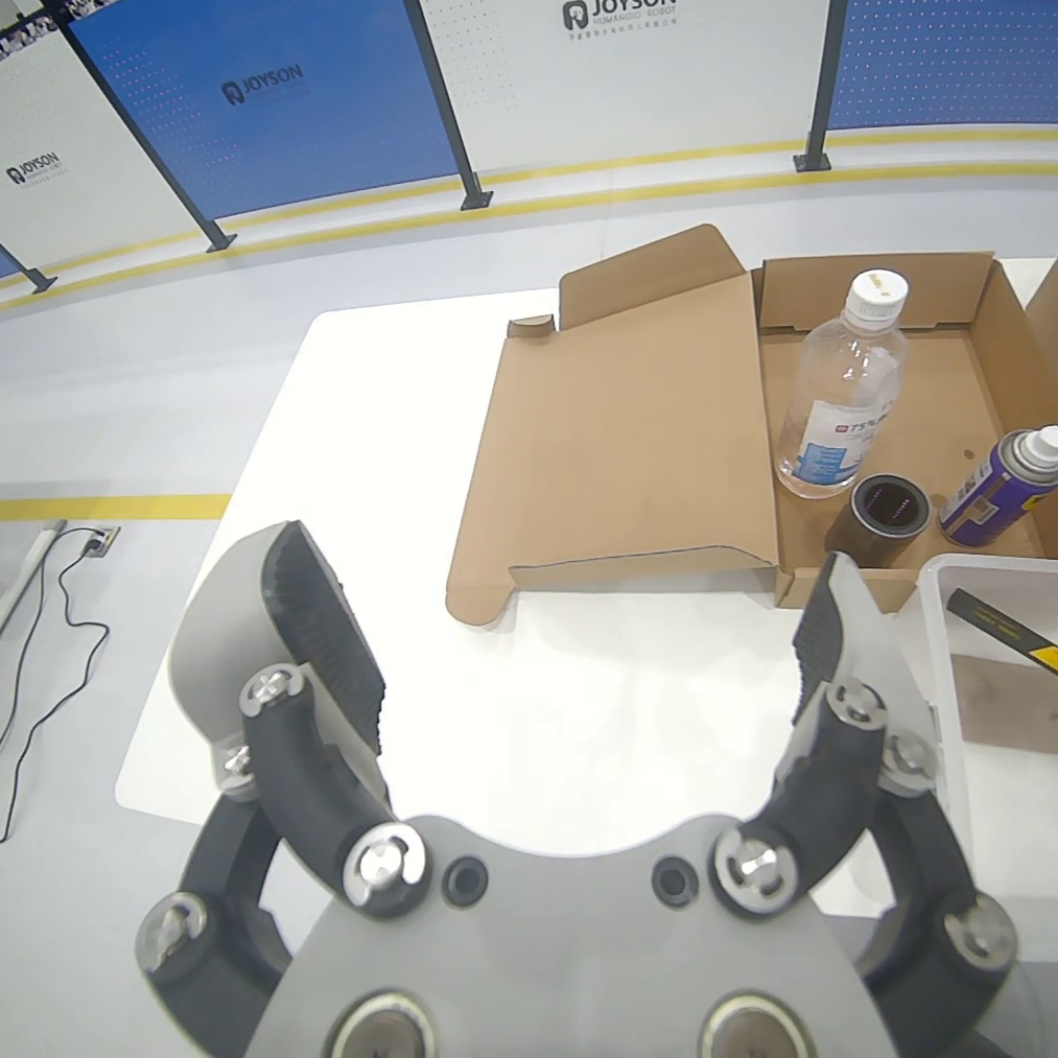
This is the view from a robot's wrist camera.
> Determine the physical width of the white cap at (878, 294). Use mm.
30 millimetres wide.
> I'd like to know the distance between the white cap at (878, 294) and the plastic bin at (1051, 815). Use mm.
Around 340 millimetres.
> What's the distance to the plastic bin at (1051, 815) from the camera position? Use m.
Approximately 0.290 metres.
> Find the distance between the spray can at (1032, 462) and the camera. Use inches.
The depth is 11.6 inches.
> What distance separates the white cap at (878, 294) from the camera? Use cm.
27.1 centimetres or so.
